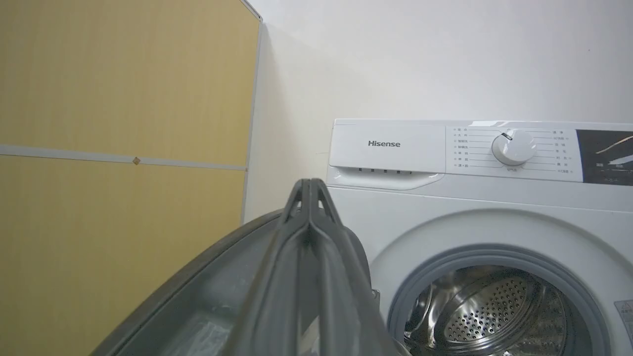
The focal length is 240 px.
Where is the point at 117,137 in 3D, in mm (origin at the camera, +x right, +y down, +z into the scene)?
(-502, -86, 599)

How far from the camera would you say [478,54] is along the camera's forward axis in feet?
2.793

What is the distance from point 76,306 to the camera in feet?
1.777

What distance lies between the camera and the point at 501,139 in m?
0.380

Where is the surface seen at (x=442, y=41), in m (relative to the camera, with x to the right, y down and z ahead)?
(0.478, -0.488, 0.888)

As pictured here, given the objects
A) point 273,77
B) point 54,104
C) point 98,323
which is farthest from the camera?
point 273,77

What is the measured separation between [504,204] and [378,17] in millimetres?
891

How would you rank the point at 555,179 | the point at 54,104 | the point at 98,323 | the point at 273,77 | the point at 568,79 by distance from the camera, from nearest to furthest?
the point at 555,179 → the point at 54,104 → the point at 98,323 → the point at 568,79 → the point at 273,77

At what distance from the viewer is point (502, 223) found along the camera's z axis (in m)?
0.389

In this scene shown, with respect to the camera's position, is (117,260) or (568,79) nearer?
(117,260)

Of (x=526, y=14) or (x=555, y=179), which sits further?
(x=526, y=14)

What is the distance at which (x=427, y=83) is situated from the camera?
90.2 centimetres

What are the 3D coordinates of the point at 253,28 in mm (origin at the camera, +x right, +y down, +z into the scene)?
(-273, -633, 1057)

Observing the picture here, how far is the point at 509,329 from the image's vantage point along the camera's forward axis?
636mm

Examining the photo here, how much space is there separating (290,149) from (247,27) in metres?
0.545

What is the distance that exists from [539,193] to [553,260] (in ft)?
0.358

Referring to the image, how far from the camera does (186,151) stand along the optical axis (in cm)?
79.9

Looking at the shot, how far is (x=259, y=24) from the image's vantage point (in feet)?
3.595

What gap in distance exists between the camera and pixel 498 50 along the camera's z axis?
0.830 meters

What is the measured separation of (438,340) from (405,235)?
22.30 inches

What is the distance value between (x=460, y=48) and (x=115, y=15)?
106.6 centimetres

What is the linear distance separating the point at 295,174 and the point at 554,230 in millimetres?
834

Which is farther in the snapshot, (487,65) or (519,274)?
(487,65)
